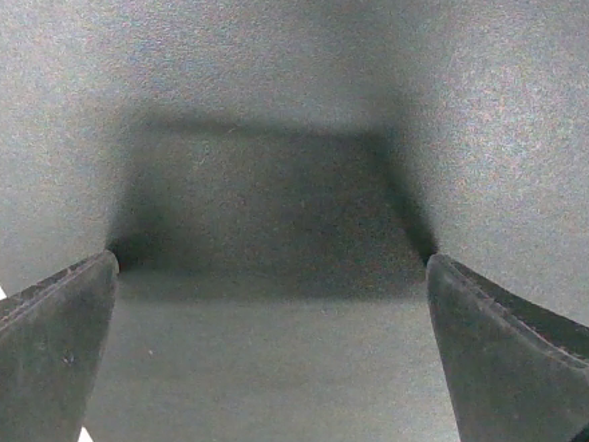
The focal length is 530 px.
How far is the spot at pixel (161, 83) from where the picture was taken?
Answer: It's roughly 0.126 metres from the lens.
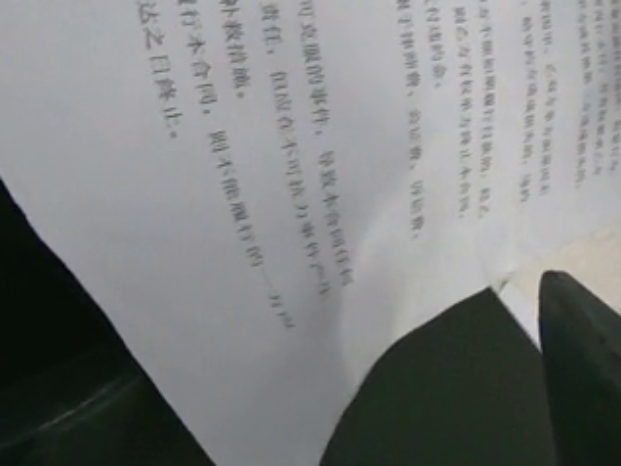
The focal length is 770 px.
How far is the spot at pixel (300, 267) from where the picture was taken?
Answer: It's roughly 0.166 metres from the lens.
